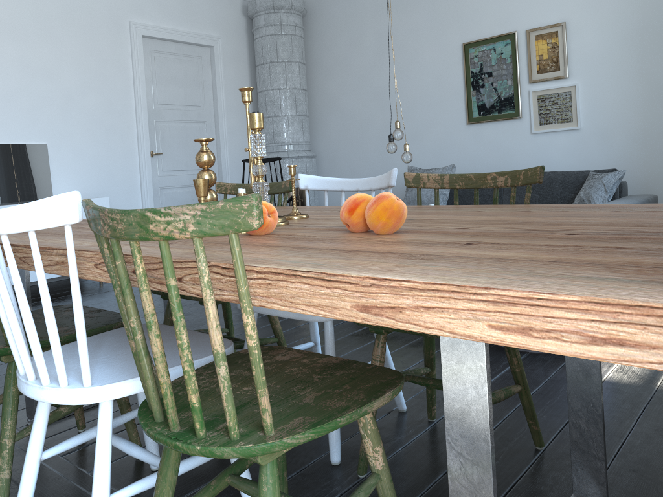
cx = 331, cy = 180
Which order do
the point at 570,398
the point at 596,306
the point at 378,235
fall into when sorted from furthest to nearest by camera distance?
the point at 570,398, the point at 378,235, the point at 596,306

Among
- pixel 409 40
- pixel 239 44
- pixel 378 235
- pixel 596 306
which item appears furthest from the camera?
pixel 239 44

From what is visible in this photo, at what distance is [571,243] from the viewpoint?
90 cm

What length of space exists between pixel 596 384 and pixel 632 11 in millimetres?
4303

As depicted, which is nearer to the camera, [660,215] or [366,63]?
[660,215]

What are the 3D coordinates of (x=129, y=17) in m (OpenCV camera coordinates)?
(-2.05, -1.65, 5.79)

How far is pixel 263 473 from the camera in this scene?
2.98 ft

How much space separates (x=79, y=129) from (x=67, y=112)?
0.63 ft

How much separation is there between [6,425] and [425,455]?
3.77 feet

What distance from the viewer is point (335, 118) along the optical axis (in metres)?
6.85

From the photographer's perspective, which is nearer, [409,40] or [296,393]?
[296,393]

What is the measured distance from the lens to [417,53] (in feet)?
19.9

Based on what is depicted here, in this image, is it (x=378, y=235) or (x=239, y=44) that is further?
(x=239, y=44)

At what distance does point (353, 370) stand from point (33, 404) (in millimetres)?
1467

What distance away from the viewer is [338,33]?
22.1 ft

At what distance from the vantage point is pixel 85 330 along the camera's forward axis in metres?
1.14

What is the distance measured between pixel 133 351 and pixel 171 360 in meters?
0.32

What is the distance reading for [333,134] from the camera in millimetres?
6892

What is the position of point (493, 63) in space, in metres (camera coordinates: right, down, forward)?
(1.57, -1.14, 5.54)

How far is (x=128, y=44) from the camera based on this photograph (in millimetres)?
5770

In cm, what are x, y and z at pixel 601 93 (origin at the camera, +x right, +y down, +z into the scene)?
(234, -75, 493)

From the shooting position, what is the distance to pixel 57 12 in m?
5.24

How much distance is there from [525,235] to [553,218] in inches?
11.2
